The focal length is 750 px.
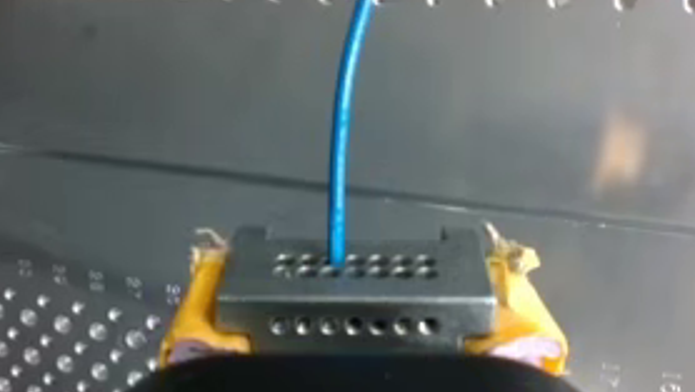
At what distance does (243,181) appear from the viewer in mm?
326

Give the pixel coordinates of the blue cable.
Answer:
(343, 111)

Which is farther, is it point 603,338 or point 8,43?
point 8,43

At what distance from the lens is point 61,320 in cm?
38.2

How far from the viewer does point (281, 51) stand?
308 millimetres

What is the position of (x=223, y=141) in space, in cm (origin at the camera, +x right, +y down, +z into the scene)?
(-5.3, -2.3, 32.6)

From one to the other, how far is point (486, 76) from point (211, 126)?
0.120 meters

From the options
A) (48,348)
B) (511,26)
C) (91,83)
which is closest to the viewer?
(511,26)

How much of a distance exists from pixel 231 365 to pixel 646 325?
8.75 inches

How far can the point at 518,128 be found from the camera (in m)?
0.278

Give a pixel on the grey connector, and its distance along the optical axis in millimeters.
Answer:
(351, 290), 113 millimeters

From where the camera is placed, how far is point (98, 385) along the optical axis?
1.243 ft

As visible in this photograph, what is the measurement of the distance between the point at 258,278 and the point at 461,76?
0.184m

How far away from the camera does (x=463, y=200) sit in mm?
291

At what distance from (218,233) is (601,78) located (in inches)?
6.76

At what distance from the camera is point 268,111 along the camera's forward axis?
31.5 cm

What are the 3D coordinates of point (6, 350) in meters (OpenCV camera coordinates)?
(-0.181, 0.082, 0.400)

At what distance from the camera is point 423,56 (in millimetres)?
286

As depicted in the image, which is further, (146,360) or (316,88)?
(146,360)
